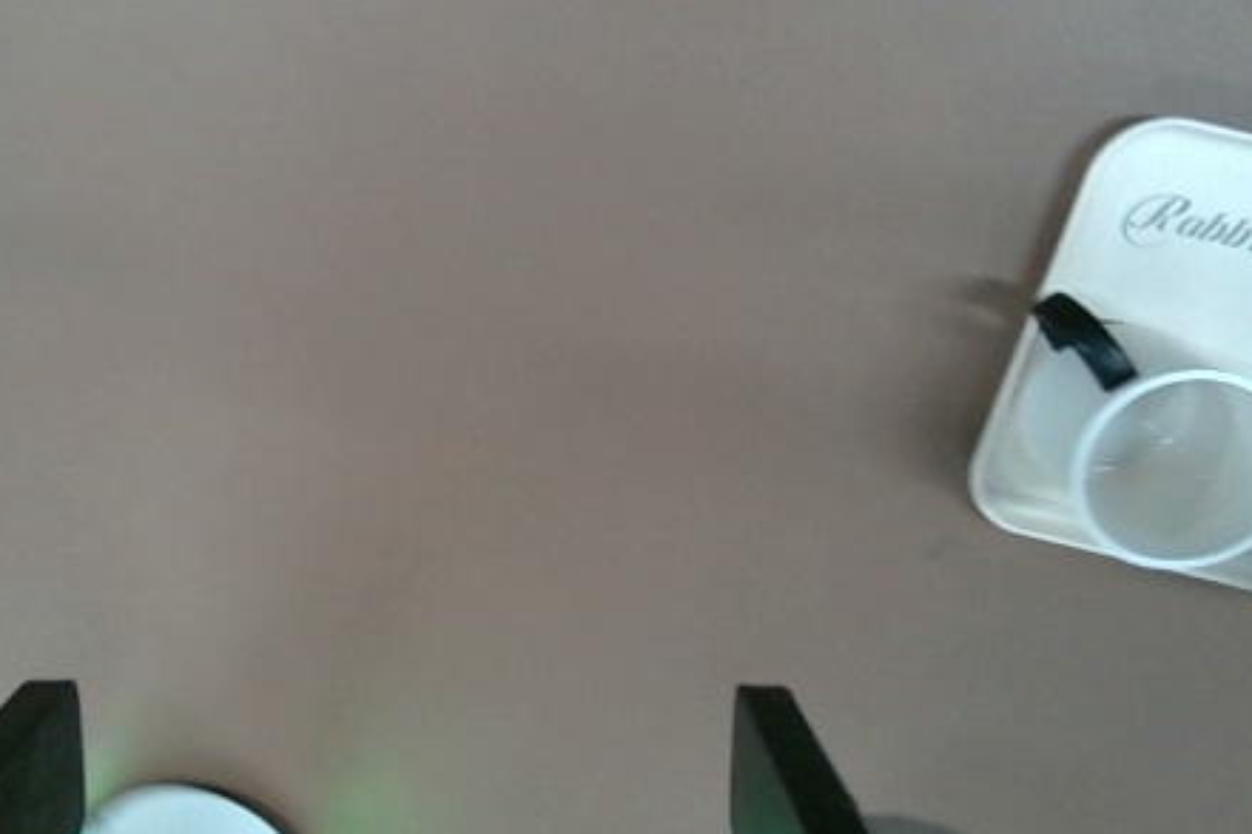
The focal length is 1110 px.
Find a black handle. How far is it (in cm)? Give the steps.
Position in the image: (1071, 328)
Edges: (1042, 301), (1124, 383)
Apparent span = √((1124 - 1042)² + (383 - 301)²) = 116 px
True span ≈ 5.2 cm
Distance from the camera = focal length · true span / apparent span = 1110 · 5.2 / 116 = 49.8 cm
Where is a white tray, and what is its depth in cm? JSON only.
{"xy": [1222, 237], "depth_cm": 52.4}
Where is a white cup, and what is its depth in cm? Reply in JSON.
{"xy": [1179, 459], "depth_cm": 54.6}
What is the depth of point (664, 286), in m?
0.565
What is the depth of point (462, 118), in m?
0.551
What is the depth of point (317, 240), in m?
0.578
